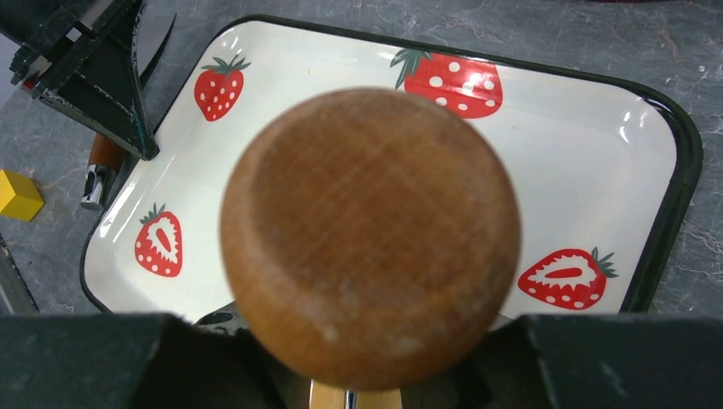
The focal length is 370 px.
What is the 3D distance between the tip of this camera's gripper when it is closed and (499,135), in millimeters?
123

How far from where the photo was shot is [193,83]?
33.0cm

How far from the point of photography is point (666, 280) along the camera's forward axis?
0.567 ft

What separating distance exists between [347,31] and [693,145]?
8.96 inches

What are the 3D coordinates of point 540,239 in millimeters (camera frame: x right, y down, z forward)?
(95, 18, 193)

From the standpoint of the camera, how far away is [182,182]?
0.298 metres

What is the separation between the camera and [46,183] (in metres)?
0.375

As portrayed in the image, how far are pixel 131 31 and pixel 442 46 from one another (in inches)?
9.01

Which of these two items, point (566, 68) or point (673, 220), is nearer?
point (673, 220)

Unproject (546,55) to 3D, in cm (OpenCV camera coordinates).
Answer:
(11.6, -9.4, 22.8)

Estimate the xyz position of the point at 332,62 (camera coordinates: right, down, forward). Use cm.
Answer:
(-2.1, -11.0, 28.1)

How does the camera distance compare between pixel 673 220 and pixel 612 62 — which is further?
pixel 612 62

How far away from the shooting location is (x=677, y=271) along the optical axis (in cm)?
17.2

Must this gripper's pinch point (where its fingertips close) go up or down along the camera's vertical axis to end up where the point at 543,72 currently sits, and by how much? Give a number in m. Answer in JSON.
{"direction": "up", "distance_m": 0.098}

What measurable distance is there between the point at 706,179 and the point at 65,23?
380 millimetres

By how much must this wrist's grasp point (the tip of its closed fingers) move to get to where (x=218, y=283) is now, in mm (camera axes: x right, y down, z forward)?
(-97, 36, 105)

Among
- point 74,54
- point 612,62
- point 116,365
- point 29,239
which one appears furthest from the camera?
point 29,239

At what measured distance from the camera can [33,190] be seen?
0.369 metres

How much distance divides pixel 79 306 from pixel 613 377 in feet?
1.223

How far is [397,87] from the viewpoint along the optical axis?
25.5 cm

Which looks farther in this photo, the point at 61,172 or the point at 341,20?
the point at 61,172

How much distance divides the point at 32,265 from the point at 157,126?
17.4 cm

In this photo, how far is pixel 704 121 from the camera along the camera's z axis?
0.188 metres

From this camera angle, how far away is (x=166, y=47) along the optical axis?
1.265ft

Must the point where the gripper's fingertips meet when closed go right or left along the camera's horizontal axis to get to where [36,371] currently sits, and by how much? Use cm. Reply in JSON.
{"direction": "left", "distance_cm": 2.8}

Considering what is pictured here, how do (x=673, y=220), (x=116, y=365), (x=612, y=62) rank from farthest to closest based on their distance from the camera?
(x=612, y=62) → (x=673, y=220) → (x=116, y=365)

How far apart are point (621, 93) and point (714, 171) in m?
0.058
